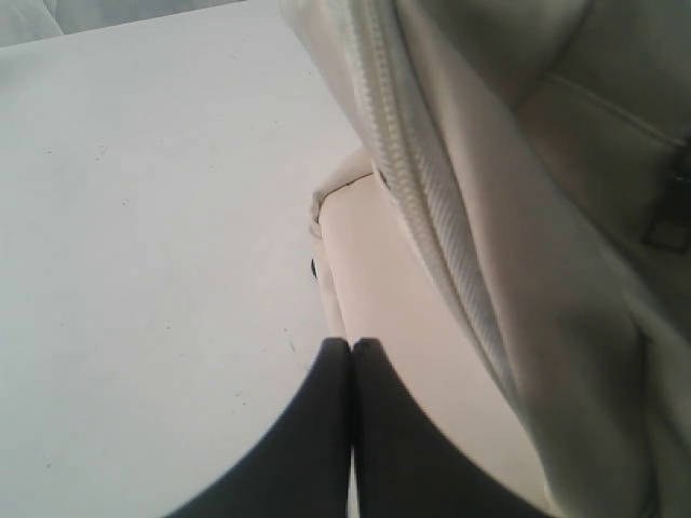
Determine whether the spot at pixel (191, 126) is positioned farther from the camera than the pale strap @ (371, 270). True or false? true
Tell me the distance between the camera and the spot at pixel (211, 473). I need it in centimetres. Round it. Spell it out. twenty-three centimetres
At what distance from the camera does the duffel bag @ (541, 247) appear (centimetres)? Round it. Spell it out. eleven centimetres
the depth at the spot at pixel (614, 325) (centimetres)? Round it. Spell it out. twelve centimetres
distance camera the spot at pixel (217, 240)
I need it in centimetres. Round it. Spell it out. thirty-five centimetres
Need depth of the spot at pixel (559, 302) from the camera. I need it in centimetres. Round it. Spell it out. eleven centimetres
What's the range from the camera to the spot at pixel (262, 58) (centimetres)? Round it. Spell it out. fifty-five centimetres
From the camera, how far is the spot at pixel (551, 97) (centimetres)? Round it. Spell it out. twelve centimetres
